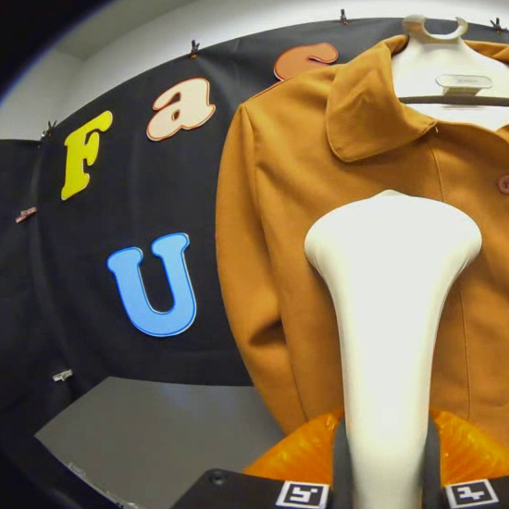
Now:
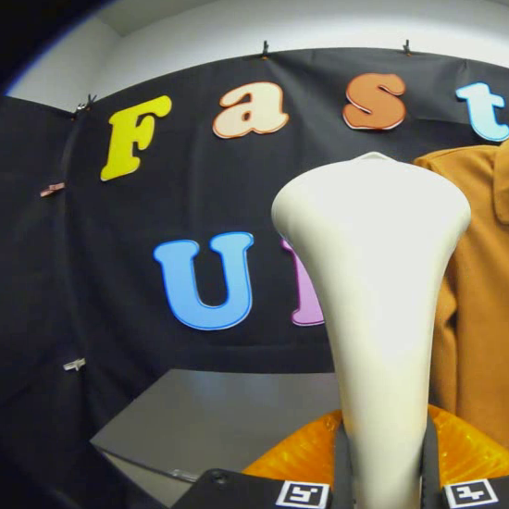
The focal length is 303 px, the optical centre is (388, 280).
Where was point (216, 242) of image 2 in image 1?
[156, 247]
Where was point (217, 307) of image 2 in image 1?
[166, 313]
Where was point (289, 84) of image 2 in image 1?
[217, 76]
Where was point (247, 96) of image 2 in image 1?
[177, 96]
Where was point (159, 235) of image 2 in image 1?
[110, 245]
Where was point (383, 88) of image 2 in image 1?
[313, 58]
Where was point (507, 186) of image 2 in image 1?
[347, 101]
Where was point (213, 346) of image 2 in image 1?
[169, 353]
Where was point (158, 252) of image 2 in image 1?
[111, 262]
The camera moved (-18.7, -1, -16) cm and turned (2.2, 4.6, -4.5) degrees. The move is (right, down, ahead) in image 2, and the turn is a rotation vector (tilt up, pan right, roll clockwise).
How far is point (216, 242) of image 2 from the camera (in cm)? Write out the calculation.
Match in image 1: (156, 247)
Lens distortion: too large to triangulate
Depth by eye ≈ 76.4 cm
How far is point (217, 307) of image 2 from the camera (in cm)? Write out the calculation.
Match in image 1: (166, 313)
Lens distortion: too large to triangulate
Depth by eye ≈ 79.4 cm
